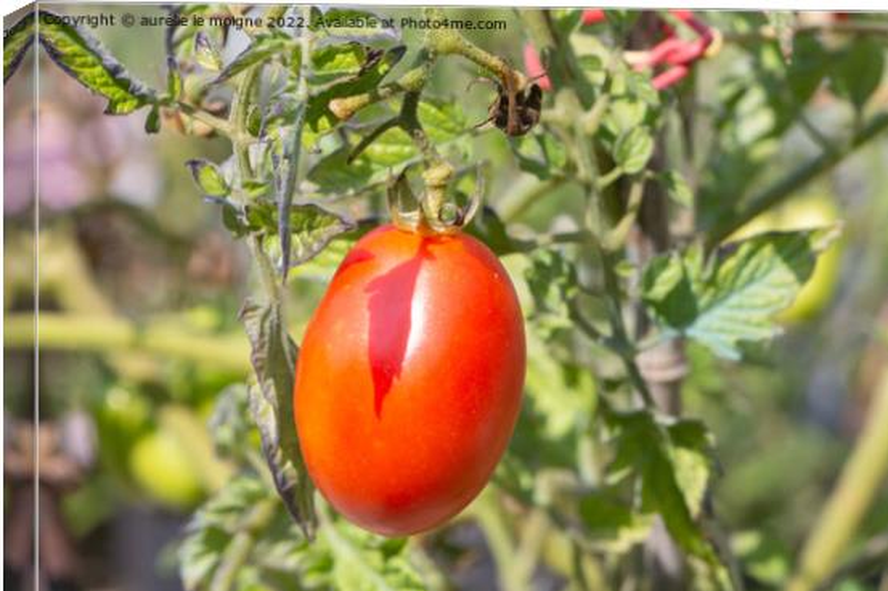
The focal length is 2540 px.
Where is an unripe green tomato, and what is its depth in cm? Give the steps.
Position in the image: (166, 471)
Edges: (140, 439), (191, 506)
Size in the image = sqrt((191 - 140)^2 + (506 - 439)^2) = 84 px
Physical size ≈ 3.2 cm
Distance from the camera = focal length * physical size / size in the image = 2540 * 3.2 / 84 = 96.8 cm
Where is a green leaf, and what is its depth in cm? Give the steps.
Position in the image: (278, 408)
Edges: (259, 304), (307, 537)
Size in the image = sqrt((307 - 259)^2 + (537 - 304)^2) = 238 px
Physical size ≈ 5.2 cm
Distance from the camera = focal length * physical size / size in the image = 2540 * 5.2 / 238 = 55.5 cm
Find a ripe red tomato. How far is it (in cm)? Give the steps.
Position in the image: (410, 379)
Edges: (381, 530), (439, 235)
Size in the image = sqrt((439 - 381)^2 + (530 - 235)^2) = 301 px
Physical size ≈ 6.4 cm
Distance from the camera = focal length * physical size / size in the image = 2540 * 6.4 / 301 = 54.0 cm
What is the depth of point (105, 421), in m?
0.967
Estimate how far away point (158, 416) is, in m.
0.964
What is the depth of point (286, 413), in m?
0.564
